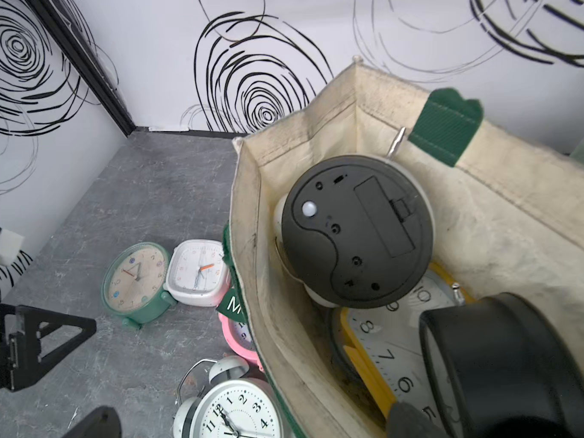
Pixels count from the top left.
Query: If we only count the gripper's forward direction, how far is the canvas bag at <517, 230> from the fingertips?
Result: ~4.1 inches
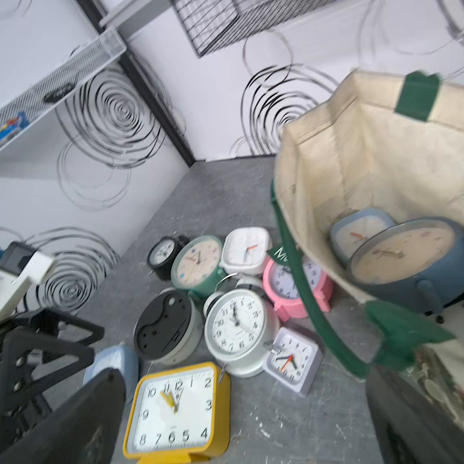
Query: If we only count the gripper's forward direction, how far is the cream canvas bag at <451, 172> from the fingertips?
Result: ~7.6 inches
